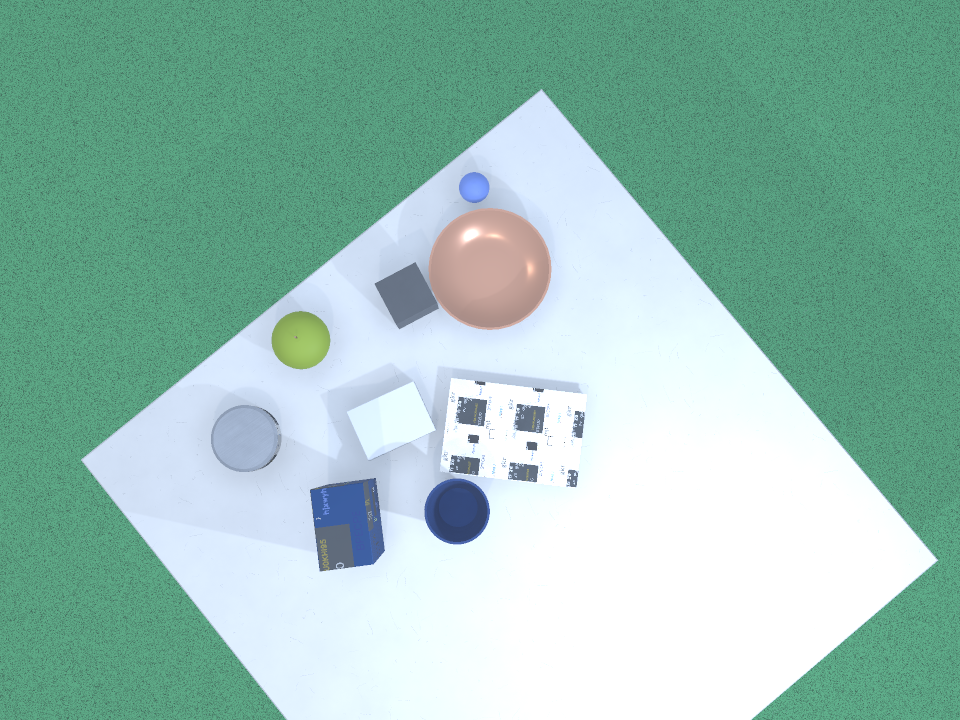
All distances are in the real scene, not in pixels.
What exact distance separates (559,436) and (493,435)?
8.5 centimetres

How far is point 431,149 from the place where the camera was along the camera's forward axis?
2067 mm

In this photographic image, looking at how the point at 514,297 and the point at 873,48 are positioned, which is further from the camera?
the point at 873,48

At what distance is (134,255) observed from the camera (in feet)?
6.73

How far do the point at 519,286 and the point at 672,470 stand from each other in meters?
0.31

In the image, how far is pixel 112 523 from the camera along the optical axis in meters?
2.01

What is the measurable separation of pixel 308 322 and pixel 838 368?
1.11 metres

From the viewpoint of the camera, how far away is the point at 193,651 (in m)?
2.00

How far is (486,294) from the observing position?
1425 mm

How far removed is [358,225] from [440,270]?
0.68 metres

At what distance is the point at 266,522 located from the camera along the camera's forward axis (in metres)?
1.41

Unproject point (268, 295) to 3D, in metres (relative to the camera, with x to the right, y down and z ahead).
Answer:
(-0.396, -0.121, 2.045)

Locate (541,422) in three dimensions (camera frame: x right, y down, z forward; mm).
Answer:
(79, 80, 1400)

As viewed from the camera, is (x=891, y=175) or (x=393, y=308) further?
(x=891, y=175)

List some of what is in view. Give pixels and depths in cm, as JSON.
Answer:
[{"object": "box", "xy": [347, 524], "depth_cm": 125.2}, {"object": "bowl", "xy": [490, 268], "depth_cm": 142.7}]

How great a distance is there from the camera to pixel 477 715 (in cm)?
138.9

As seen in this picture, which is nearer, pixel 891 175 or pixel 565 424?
pixel 565 424

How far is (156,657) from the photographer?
2.00 m
